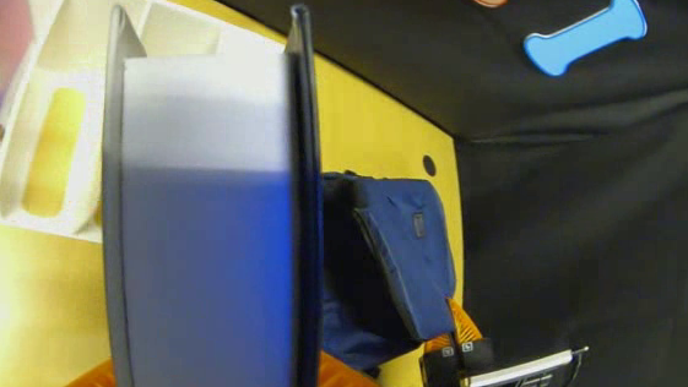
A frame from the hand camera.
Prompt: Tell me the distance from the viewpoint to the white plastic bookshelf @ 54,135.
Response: Around 322 millimeters.

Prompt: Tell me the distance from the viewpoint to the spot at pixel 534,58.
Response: Around 655 millimeters.

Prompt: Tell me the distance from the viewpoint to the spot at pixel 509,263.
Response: Around 914 millimeters.

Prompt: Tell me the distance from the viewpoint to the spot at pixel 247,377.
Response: Around 72 millimeters.

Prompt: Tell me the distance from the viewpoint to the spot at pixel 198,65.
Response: Around 75 millimeters.

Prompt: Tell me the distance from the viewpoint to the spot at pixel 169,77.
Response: Around 72 millimeters.

